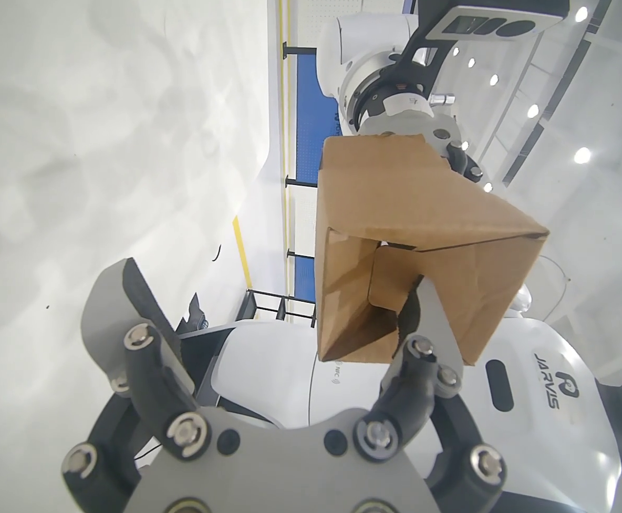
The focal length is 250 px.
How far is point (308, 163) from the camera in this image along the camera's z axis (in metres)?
3.389

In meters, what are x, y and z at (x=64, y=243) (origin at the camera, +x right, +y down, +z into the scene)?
(-0.175, -0.010, 0.156)

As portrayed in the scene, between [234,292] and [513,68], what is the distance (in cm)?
546.7

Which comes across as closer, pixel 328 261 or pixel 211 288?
pixel 328 261

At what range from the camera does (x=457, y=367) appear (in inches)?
3.37

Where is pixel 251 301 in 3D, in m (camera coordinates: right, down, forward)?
(-0.627, 0.473, 2.594)

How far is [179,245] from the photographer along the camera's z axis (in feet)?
1.017

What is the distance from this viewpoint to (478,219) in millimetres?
94

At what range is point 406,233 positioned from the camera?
0.298 feet

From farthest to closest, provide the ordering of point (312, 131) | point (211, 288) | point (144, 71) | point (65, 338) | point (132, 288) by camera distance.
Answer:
point (312, 131), point (211, 288), point (144, 71), point (65, 338), point (132, 288)

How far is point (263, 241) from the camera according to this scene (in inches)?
114.19

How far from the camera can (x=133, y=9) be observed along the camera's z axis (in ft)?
0.583

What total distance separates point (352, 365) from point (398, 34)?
432mm

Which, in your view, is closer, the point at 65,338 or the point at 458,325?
the point at 458,325

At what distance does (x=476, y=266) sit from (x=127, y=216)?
26.3 cm

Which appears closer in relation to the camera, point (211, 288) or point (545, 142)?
point (211, 288)

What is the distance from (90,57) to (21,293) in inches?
6.57

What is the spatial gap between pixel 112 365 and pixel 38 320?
0.476ft

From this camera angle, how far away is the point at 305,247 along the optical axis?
14.244ft

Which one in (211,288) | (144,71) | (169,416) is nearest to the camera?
(169,416)

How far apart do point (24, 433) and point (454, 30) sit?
0.364 meters

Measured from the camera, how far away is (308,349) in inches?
17.92

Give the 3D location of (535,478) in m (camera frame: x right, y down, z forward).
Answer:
(0.263, 0.256, 0.273)
